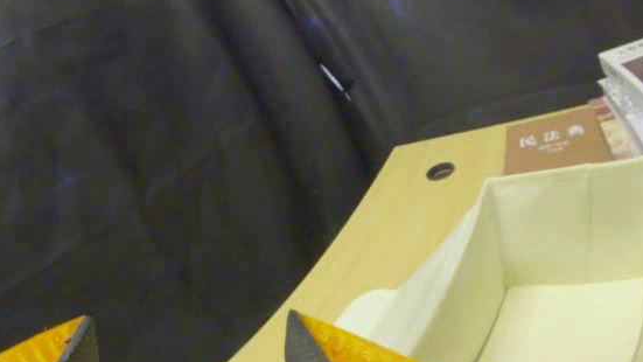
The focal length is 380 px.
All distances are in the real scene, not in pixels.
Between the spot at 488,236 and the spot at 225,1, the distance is 80.2 cm.
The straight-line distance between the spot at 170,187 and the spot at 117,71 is 25.1 cm.
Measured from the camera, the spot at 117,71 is 55.8 cm away.
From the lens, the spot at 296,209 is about 81.4 cm away.
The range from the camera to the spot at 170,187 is 60.3 cm.
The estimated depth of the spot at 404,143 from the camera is 101.6 cm.
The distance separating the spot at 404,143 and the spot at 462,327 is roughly 80.5 cm.
